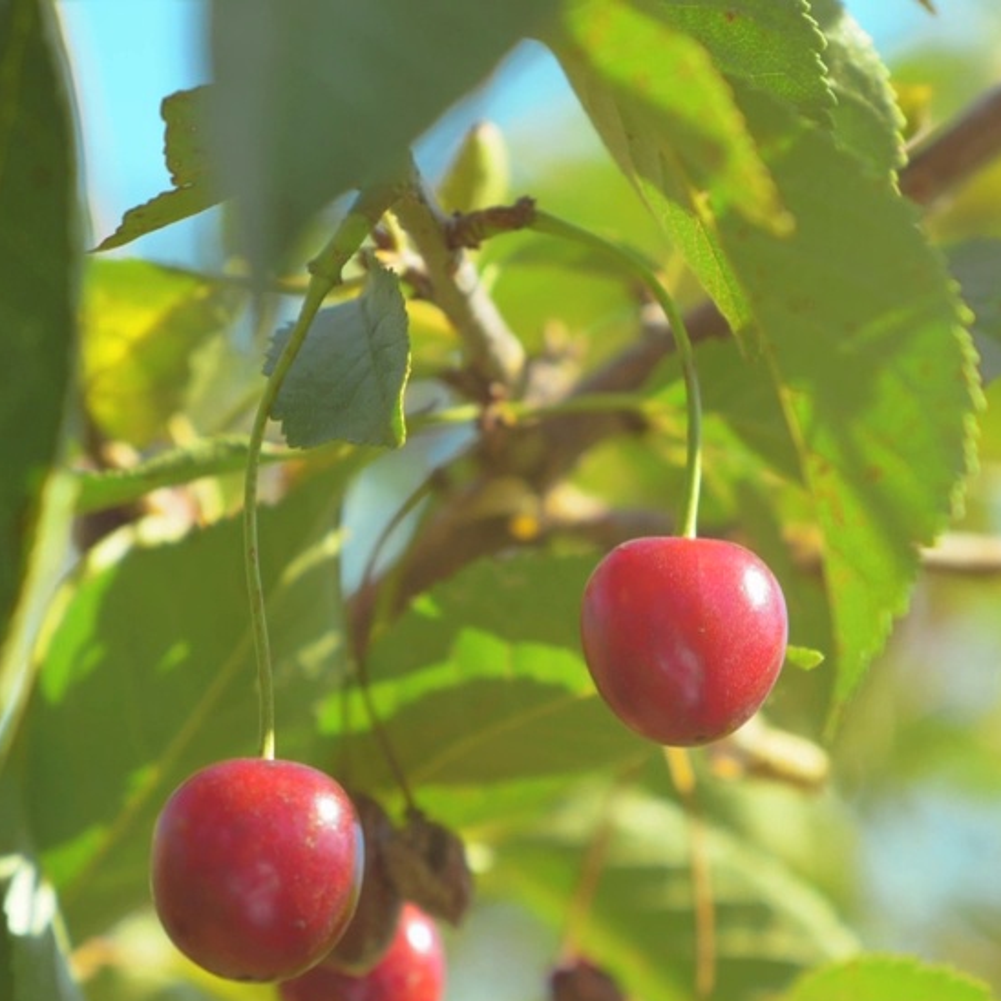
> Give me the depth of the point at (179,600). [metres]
0.276
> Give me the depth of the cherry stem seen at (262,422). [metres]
0.237
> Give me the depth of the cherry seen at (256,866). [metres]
0.236
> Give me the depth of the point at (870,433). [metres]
0.248
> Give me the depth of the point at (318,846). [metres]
0.239
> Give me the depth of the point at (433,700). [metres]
0.285
